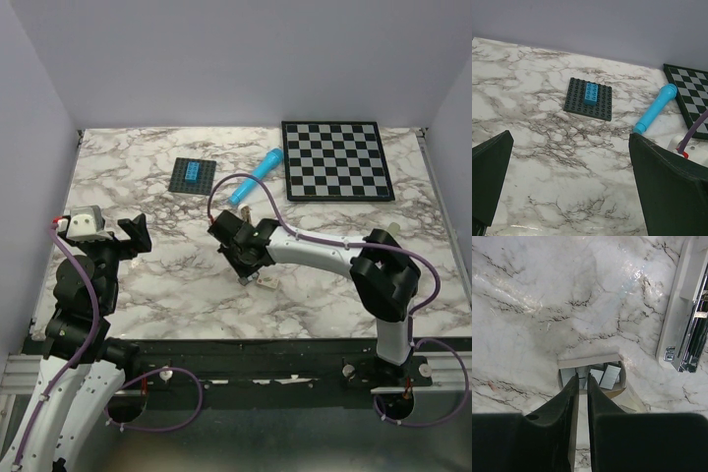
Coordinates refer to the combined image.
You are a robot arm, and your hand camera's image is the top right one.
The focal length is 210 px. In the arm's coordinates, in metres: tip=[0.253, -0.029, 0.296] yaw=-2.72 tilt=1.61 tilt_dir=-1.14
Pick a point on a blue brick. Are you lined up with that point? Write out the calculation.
Blue brick: pixel (592, 93)
Going straight down, the gripper lands at: (540, 230)
Gap right in the image ≈ 0.096 m
Gap up in the image ≈ 0.325 m
Image right, in the arm's axes = (cos(yaw), sin(yaw)) = (cos(-2.72), sin(-2.72)) = (-0.912, -0.409)
Image up, in the arm's axes = (-sin(yaw), cos(yaw)) = (0.409, -0.912)
Move = gap right × image right + gap up × image up = 0.096 × (-0.912, -0.409) + 0.325 × (0.409, -0.912) = (0.045, -0.336) m
Target = tip + move = (0.253, -0.029) + (0.045, -0.336) = (0.298, -0.365) m
Distance to move = √(0.045² + (-0.336)²) = 0.339 m
Lined up (within 0.02 m)? 0.339 ≥ 0.02, so no
